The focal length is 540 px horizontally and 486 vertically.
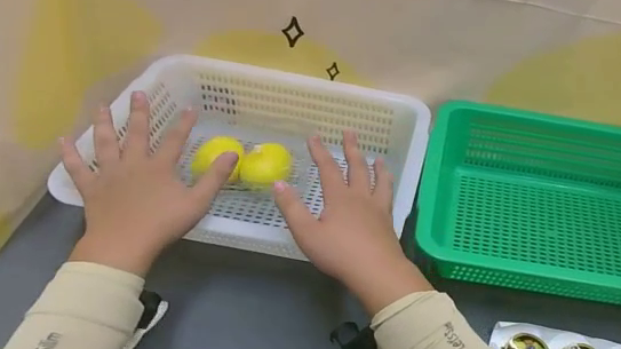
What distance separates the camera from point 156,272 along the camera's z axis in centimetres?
62.2

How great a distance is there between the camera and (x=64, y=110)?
2.218ft

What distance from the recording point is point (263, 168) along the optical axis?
685 mm

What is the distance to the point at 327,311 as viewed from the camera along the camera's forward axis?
54.6 centimetres

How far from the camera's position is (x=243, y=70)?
72.0 centimetres

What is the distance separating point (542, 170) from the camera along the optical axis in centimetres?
71.0

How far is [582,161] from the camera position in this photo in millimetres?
681

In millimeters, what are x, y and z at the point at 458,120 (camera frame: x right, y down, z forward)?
(182, -76, 657)

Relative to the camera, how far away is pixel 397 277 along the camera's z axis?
435 millimetres

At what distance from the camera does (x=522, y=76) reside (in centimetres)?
64.0

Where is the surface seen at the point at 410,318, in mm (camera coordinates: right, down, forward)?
(74, 121, 398)

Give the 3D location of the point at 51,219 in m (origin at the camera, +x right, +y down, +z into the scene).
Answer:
(-0.290, 0.059, 0.711)
